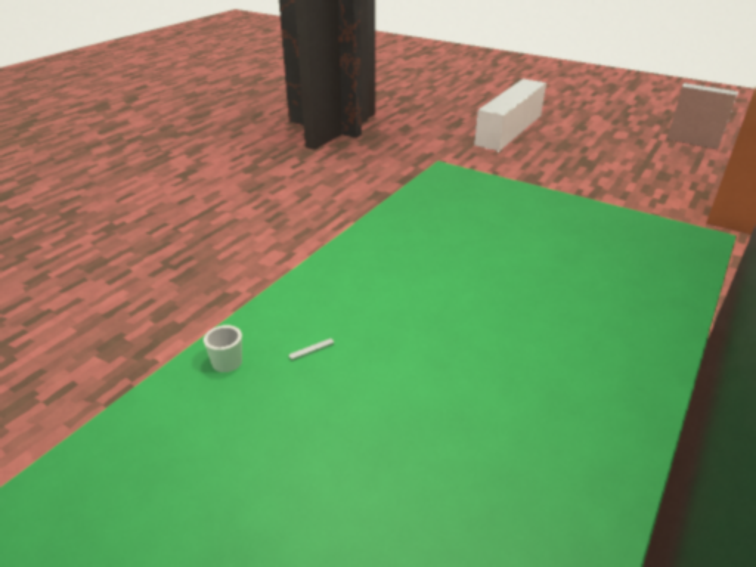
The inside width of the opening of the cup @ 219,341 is 4.3 centimetres.
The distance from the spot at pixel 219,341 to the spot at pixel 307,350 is 12.7 centimetres.
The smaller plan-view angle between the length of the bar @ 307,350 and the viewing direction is 58 degrees.
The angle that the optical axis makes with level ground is 35 degrees.
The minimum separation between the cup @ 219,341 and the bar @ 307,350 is 6.6 centimetres.
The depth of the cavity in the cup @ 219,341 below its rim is 4.3 centimetres.
